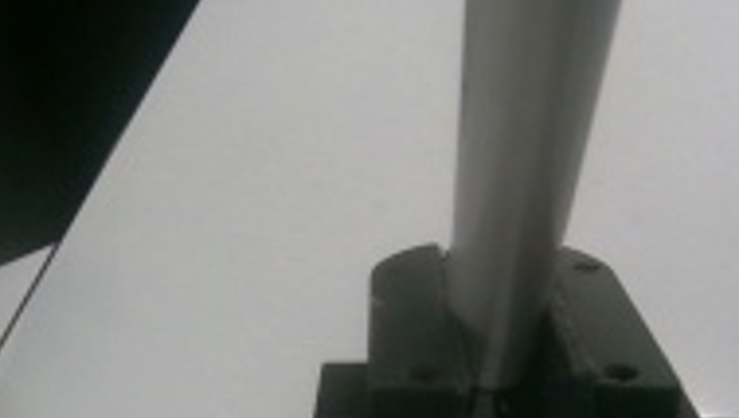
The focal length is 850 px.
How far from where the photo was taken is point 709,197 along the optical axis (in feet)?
0.767

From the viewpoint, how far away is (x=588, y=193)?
25.7 centimetres

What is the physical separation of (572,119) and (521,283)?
0.066 ft

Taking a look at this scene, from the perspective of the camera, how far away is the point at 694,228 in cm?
23.3

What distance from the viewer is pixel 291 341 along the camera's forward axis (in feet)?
0.978

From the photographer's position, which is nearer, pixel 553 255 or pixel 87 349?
pixel 553 255

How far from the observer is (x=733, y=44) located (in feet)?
0.828

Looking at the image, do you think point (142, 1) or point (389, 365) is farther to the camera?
point (142, 1)

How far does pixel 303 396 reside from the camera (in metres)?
0.284

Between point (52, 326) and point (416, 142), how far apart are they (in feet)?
0.624

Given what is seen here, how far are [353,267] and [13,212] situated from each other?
423 millimetres

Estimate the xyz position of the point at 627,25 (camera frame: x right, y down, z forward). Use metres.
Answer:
(0.084, -0.060, 0.278)

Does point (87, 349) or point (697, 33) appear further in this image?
point (87, 349)

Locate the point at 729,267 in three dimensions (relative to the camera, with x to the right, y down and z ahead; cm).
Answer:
(9.6, 1.6, 22.2)

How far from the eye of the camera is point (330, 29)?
14.43 inches

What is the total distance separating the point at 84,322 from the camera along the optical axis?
0.371 m

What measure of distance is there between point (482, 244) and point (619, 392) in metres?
0.020
